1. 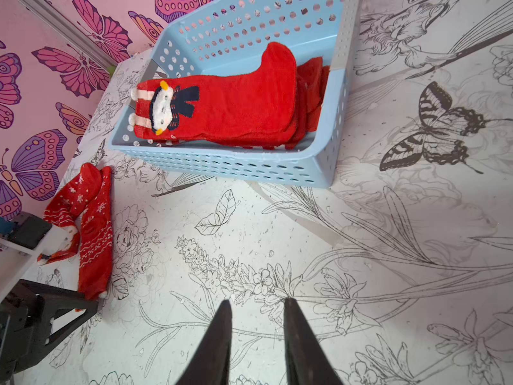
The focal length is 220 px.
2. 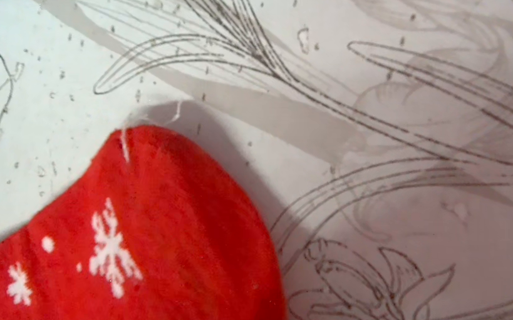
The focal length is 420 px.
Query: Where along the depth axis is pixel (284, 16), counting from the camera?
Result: About 115 mm.
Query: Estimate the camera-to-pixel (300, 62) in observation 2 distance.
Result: The camera is 113 mm from pixel (300, 62) in observation 2.
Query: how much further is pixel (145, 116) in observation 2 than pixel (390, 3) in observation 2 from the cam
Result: It's 25 mm farther away.
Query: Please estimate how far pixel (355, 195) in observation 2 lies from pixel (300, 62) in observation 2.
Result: Around 36 mm.
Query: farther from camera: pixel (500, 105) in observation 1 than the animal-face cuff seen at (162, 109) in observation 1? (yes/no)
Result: No.
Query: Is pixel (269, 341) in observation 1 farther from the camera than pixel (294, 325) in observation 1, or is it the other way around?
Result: That would be pixel (269, 341) in observation 1.
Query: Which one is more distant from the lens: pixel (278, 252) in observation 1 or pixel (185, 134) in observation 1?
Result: Pixel (185, 134) in observation 1 is the more distant one.
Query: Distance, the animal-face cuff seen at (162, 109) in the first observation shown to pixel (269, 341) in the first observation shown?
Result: Around 291 mm.
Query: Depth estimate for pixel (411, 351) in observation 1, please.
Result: Estimated at 148 mm.
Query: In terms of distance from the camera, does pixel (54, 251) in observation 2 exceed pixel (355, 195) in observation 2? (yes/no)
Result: Yes.
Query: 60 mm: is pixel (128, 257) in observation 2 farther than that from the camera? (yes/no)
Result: Yes.
